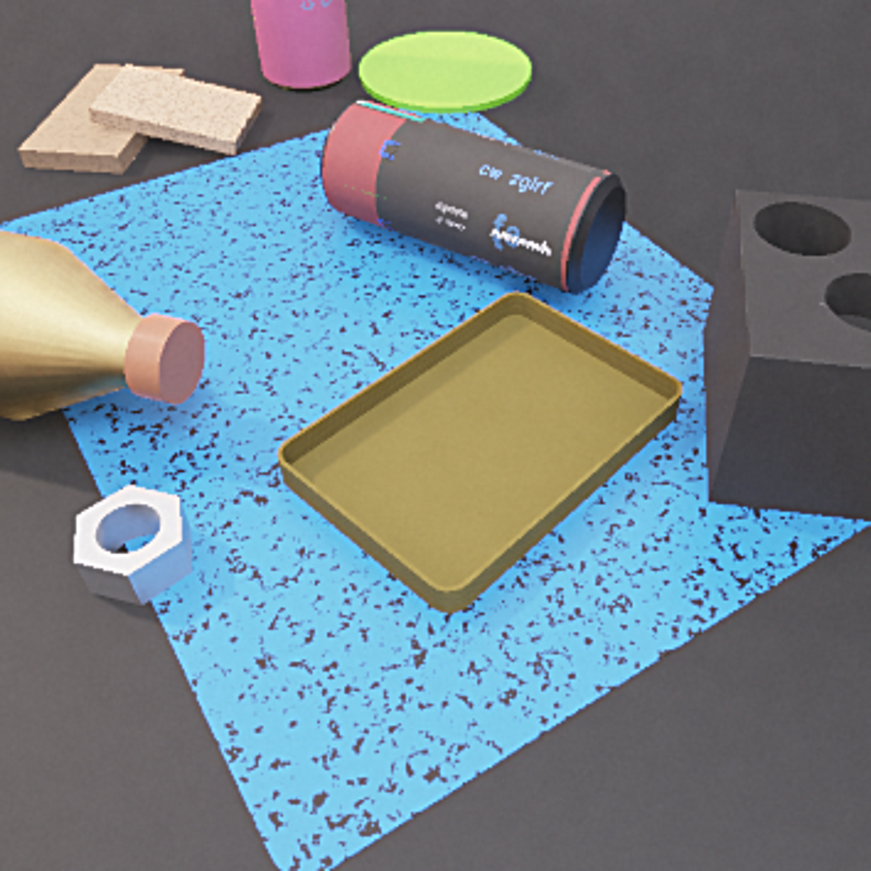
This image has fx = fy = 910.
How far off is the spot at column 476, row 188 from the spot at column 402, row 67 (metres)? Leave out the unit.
0.212

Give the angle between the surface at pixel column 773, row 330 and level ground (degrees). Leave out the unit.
0

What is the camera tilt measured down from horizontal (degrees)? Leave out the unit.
46

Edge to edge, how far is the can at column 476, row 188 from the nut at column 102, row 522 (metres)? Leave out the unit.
0.167

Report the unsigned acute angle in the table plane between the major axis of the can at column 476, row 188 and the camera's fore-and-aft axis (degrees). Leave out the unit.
56

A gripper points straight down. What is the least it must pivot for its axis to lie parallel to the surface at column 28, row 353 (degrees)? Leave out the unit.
24

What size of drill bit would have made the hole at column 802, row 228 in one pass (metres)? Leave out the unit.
0.034

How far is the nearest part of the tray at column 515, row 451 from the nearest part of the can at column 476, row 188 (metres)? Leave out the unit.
0.011

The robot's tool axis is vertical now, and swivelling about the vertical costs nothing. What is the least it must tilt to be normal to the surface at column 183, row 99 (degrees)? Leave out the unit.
11

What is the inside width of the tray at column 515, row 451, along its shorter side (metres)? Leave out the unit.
0.086

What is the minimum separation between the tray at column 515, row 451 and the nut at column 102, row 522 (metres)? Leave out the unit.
0.035

